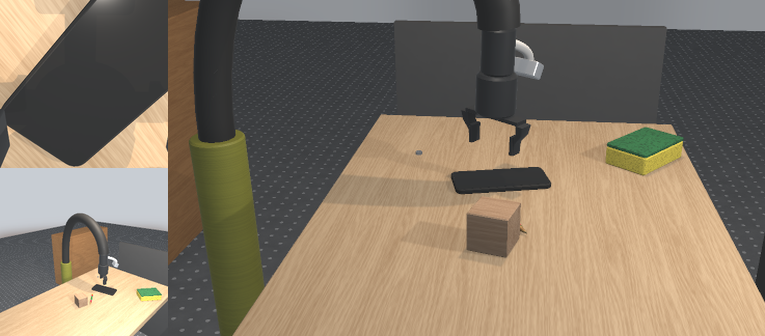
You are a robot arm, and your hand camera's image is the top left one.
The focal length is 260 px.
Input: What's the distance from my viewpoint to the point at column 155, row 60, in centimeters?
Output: Depth: 14.7 cm.
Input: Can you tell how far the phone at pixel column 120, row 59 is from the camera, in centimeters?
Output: Roughly 14.8 cm from the viewpoint.
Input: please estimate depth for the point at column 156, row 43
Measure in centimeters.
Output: Its depth is about 14.3 cm.
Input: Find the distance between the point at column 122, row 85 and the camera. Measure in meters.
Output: Around 0.155 m.
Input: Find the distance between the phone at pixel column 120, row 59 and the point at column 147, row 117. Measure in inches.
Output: They're about 2.0 in apart.
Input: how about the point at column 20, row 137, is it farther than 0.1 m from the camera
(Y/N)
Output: Y
